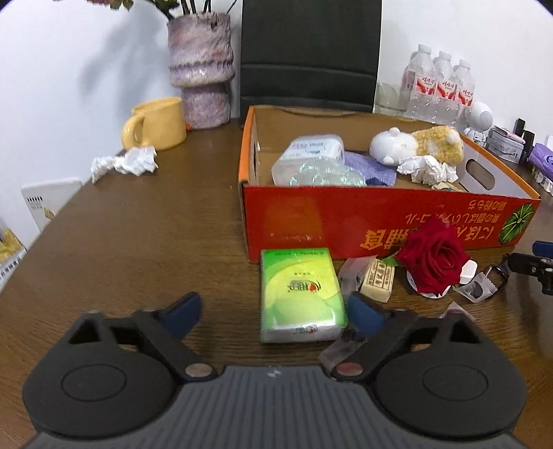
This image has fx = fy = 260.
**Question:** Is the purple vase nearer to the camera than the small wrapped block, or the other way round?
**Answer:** The small wrapped block.

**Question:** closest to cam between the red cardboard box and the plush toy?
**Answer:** Should be the red cardboard box.

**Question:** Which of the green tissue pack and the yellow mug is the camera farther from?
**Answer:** My answer is the yellow mug.

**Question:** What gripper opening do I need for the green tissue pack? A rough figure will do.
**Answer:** 50 mm

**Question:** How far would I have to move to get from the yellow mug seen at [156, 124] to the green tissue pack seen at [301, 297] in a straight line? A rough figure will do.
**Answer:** About 370 mm, straight-line.

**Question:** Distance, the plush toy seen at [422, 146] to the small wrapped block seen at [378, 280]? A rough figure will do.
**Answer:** Straight line: 233 mm.

